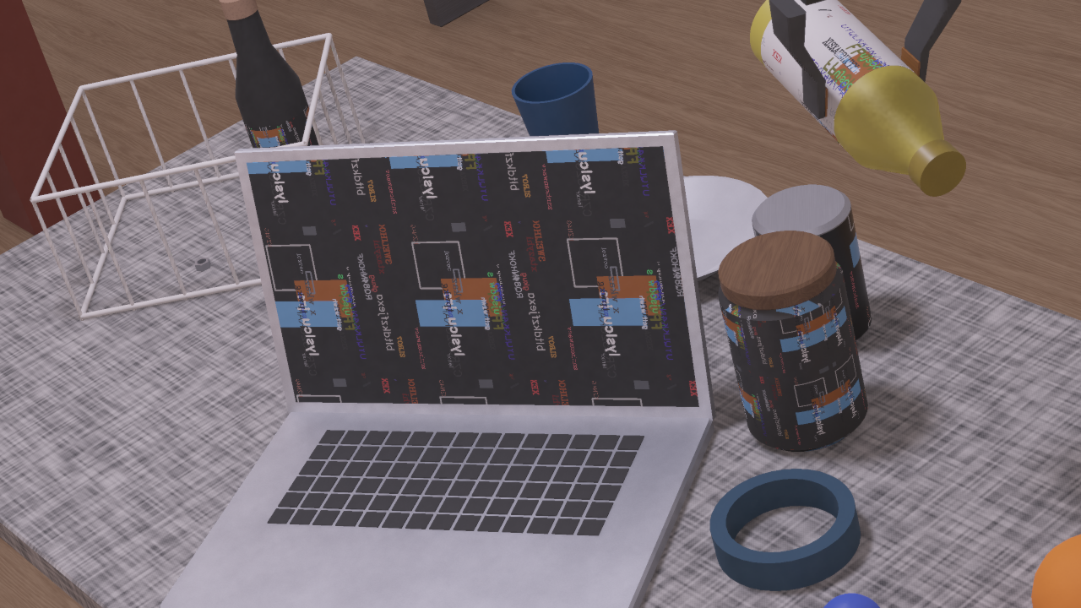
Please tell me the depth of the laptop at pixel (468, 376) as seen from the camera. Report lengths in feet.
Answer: 5.3
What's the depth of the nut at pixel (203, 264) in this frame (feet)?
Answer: 6.4
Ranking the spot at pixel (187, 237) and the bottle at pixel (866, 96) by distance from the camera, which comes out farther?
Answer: spot at pixel (187, 237)
